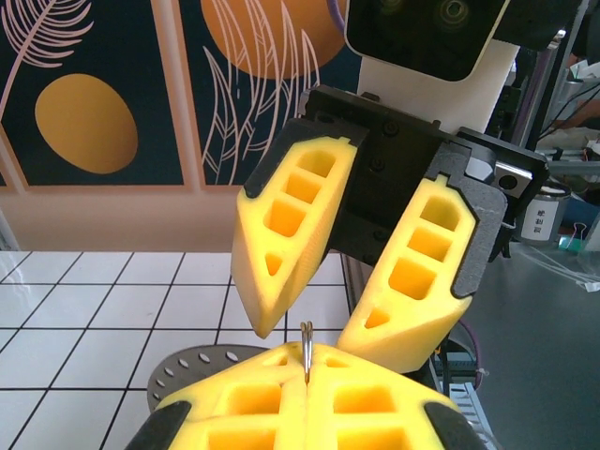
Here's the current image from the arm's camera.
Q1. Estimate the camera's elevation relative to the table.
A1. It's 16.8 in up.

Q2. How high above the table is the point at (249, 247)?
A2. It's 14.4 in up.

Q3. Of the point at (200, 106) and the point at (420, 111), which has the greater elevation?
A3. It's the point at (420, 111).

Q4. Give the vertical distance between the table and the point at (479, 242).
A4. It's 14.4 in up.

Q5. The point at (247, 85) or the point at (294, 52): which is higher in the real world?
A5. The point at (294, 52) is higher.

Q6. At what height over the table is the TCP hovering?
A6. The drop is 13.6 in.

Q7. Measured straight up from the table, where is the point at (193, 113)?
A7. Its height is 9.6 in.

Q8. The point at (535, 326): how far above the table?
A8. Its height is 0.0 in.

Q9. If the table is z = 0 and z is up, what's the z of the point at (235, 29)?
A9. Its height is 14.7 in.

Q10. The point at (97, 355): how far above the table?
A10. It's 0.0 in up.

